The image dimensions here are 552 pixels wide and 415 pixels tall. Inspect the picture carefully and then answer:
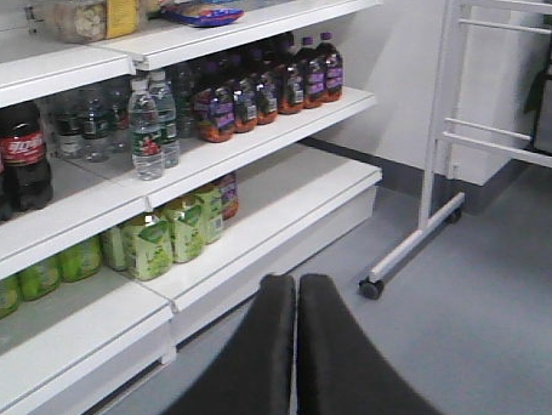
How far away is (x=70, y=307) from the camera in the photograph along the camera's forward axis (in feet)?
4.107

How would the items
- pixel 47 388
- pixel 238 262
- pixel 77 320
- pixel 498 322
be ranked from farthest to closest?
pixel 498 322, pixel 238 262, pixel 77 320, pixel 47 388

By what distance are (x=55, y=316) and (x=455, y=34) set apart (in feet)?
3.565

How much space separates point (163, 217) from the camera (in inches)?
50.92

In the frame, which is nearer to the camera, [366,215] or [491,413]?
[491,413]

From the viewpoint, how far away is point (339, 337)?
0.308 feet

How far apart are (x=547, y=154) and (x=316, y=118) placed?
0.584m

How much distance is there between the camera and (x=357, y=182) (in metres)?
1.761

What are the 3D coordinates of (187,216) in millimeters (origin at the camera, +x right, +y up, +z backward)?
(-196, -20, -1335)

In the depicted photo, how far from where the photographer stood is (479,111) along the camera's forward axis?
5.691 feet

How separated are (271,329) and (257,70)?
58.28 inches

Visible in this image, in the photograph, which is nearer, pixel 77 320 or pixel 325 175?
pixel 77 320

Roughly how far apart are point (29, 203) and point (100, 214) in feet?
0.423

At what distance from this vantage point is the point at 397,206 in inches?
76.62

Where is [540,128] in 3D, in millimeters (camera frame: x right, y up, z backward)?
(643, 193, -1437)

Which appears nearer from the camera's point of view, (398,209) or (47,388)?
(47,388)

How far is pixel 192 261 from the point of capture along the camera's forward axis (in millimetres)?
1398

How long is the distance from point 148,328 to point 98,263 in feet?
0.684

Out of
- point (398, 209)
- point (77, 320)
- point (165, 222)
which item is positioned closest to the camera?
point (77, 320)

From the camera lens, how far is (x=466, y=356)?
1492 millimetres

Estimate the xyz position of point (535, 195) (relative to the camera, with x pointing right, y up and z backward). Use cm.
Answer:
(86.9, 3.8, -199.3)

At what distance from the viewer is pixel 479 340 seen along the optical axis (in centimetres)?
154.2

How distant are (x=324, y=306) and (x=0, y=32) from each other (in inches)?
54.42
